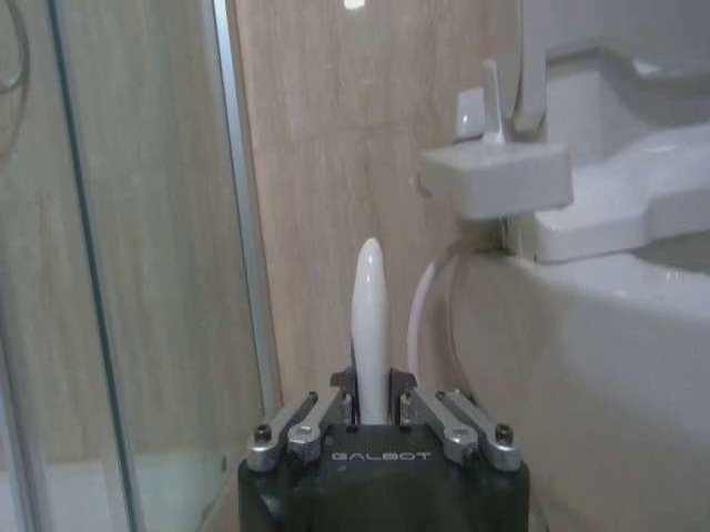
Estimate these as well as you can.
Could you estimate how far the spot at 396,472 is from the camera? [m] roughly 0.111m
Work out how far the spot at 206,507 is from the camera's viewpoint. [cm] roughly 42.9cm
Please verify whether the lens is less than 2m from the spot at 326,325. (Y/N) Y
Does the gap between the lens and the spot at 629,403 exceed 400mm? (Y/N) N
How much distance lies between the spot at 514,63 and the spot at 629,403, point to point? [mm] roughly 258mm
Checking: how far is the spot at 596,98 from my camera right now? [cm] roughly 35.4cm
